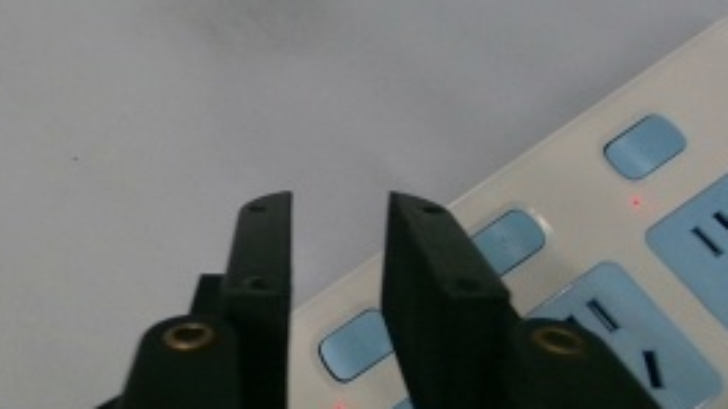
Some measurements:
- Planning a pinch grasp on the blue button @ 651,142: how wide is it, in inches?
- 0.4 inches
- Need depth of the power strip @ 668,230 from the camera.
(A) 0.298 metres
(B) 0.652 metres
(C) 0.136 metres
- (C) 0.136 metres
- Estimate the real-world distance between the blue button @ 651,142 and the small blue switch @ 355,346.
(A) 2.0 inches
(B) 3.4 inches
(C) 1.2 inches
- (B) 3.4 inches
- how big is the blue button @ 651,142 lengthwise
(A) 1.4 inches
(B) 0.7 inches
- (B) 0.7 inches
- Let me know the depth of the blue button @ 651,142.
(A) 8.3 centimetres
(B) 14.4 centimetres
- (B) 14.4 centimetres
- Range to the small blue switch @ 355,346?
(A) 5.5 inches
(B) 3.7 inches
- (A) 5.5 inches
